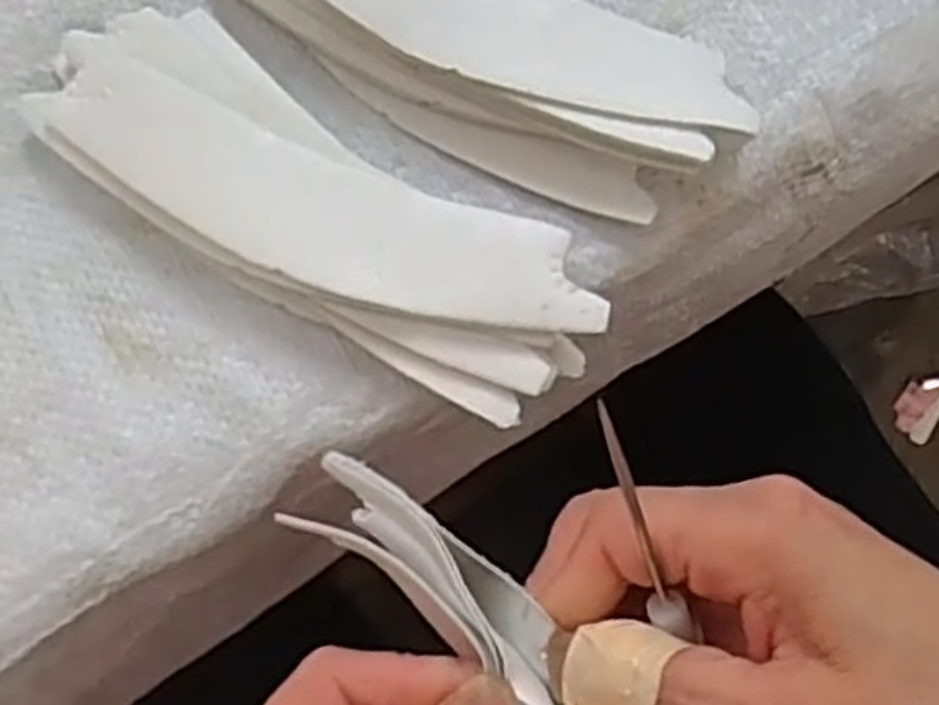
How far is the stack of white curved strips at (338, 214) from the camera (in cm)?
27.8
